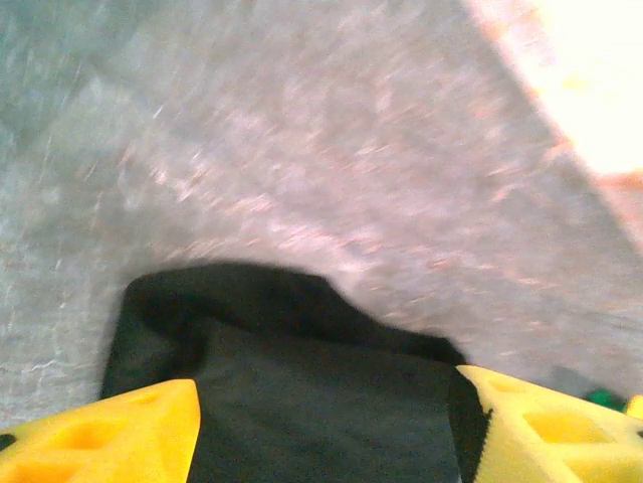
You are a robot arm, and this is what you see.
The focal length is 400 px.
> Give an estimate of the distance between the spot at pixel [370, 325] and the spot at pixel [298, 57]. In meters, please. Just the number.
0.172
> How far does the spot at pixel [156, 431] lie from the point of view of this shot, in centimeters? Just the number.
6.7
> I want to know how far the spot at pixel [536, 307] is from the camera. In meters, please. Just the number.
0.371
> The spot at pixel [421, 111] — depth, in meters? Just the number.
0.269
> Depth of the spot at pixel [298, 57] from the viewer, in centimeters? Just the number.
22.1
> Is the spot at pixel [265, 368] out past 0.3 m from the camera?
no
